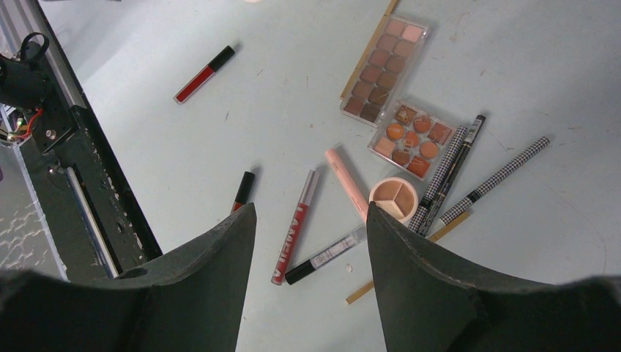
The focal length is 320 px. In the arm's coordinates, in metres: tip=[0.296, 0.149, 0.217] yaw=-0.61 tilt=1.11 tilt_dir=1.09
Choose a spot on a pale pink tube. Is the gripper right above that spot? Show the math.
Pale pink tube: at (359, 201)
Spot straight below the gripper: (356, 228)
Error right in the picture ≈ 0.005 m
Error up in the picture ≈ 0.028 m
Picture right, in the arm's axes = (cos(yaw), sin(yaw)) = (cos(-0.61), sin(-0.61)) = (0.820, -0.573)
Picture up, in the arm's axes = (-sin(yaw), cos(yaw)) = (0.573, 0.820)
Move = error right · picture right + error up · picture up = 0.005 · (0.820, -0.573) + 0.028 · (0.573, 0.820) = (0.020, 0.020) m
Target = tip + move = (0.296, 0.149) + (0.020, 0.020) = (0.316, 0.169) m
Length of the move = √(0.020² + 0.020²) = 0.028 m
Lined up (within 0.02 m)? 0.028 ≥ 0.02, so no
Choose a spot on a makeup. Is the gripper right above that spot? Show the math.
Makeup: at (227, 53)
Spot straight below the gripper: (356, 228)
Error right in the picture ≈ -0.162 m
Error up in the picture ≈ 0.228 m
Picture right, in the arm's axes = (cos(yaw), sin(yaw)) = (cos(-0.61), sin(-0.61)) = (0.820, -0.573)
Picture up, in the arm's axes = (-sin(yaw), cos(yaw)) = (0.573, 0.820)
Move = error right · picture right + error up · picture up = -0.162 · (0.820, -0.573) + 0.228 · (0.573, 0.820) = (-0.002, 0.280) m
Target = tip + move = (0.296, 0.149) + (-0.002, 0.280) = (0.294, 0.429) m
Length of the move = √((-0.002)² + 0.280²) = 0.280 m
Lined up (within 0.02 m)? 0.280 ≥ 0.02, so no
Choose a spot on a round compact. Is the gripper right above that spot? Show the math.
Round compact: at (393, 196)
Spot straight below the gripper: (356, 228)
Error right in the picture ≈ 0.041 m
Error up in the picture ≈ 0.032 m
Picture right, in the arm's axes = (cos(yaw), sin(yaw)) = (cos(-0.61), sin(-0.61)) = (0.820, -0.573)
Picture up, in the arm's axes = (-sin(yaw), cos(yaw)) = (0.573, 0.820)
Move = error right · picture right + error up · picture up = 0.041 · (0.820, -0.573) + 0.032 · (0.573, 0.820) = (0.052, 0.003) m
Target = tip + move = (0.296, 0.149) + (0.052, 0.003) = (0.348, 0.152) m
Length of the move = √(0.052² + 0.003²) = 0.052 m
Lined up (within 0.02 m)? 0.052 ≥ 0.02, so no
